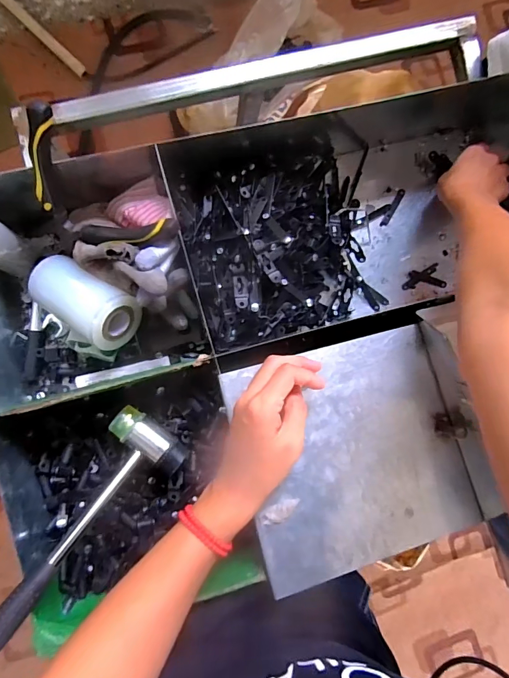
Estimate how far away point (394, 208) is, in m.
0.52
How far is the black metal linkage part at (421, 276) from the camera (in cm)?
52.0
